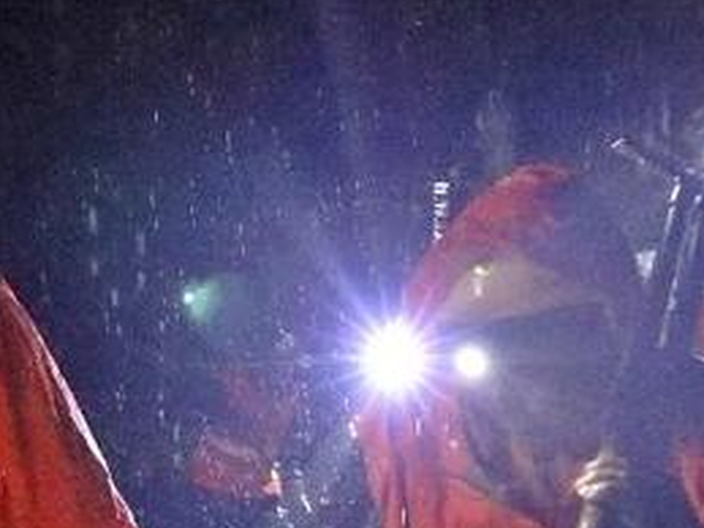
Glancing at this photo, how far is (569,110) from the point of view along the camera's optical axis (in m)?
16.1

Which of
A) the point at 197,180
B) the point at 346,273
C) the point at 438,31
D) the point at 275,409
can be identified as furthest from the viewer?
the point at 438,31

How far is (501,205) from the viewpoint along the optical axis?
3.08 m

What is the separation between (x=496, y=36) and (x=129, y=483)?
28.7ft

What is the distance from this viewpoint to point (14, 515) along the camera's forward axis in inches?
135

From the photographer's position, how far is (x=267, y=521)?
704 centimetres

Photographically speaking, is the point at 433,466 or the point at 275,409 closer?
the point at 433,466

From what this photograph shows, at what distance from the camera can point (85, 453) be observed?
133 inches

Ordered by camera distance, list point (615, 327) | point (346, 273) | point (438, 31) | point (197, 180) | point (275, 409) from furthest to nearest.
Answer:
point (438, 31), point (197, 180), point (346, 273), point (275, 409), point (615, 327)

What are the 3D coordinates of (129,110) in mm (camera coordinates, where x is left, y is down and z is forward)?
(1516, -1043, 12044)

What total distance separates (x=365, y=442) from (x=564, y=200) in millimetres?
585

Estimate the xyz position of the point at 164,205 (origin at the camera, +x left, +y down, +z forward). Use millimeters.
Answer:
(1292, -402, 12182)

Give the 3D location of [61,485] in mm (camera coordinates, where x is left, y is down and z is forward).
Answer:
(555, 423, 3344)

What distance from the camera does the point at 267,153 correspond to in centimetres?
1347

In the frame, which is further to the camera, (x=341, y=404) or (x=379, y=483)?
(x=341, y=404)

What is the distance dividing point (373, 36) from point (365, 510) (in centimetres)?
771

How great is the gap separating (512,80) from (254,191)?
3.76m

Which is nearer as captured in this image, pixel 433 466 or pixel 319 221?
pixel 433 466

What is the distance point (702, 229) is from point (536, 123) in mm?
12809

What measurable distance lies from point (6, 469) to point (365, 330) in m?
4.14

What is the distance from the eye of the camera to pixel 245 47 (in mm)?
13378

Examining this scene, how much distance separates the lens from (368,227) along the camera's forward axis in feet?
40.5

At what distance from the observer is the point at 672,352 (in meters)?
2.83
